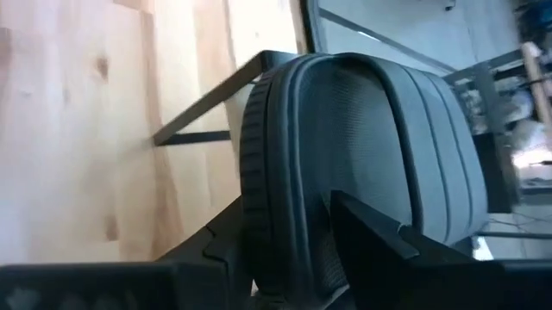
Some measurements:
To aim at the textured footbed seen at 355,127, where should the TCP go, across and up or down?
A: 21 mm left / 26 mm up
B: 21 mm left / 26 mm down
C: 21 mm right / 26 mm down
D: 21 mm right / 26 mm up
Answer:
D
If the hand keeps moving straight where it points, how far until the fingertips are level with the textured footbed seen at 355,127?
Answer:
12 mm
